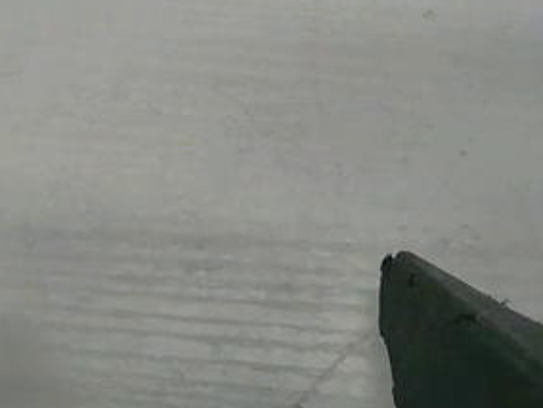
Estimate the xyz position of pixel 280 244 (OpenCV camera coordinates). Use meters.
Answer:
(0.001, 0.008, 0.180)

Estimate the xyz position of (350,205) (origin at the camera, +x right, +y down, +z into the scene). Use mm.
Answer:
(16, 0, 181)

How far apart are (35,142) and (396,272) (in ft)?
0.307

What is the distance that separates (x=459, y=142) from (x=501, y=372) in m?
0.091

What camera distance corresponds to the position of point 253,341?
17.5cm

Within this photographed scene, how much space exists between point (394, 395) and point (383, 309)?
0.051 ft

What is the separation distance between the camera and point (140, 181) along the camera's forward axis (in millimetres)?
186

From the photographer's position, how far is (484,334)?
106mm

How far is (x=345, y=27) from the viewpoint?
19.2 centimetres

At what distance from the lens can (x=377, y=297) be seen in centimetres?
17.6

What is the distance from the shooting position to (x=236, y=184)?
0.604ft

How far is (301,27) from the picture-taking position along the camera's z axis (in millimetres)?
193

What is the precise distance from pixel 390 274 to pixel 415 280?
1.6 cm

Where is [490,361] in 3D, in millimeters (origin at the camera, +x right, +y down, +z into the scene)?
(25, 18, 102)

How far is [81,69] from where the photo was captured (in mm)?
194

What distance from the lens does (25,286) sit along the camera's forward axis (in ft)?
0.596
